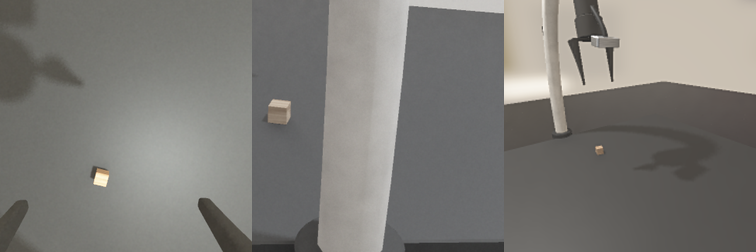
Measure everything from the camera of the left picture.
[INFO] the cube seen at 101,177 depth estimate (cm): 35.5
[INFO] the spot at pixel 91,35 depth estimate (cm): 35.7
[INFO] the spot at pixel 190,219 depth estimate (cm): 40.3
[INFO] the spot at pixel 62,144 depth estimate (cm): 36.8
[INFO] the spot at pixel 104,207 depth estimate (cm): 38.6
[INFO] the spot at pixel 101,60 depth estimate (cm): 36.2
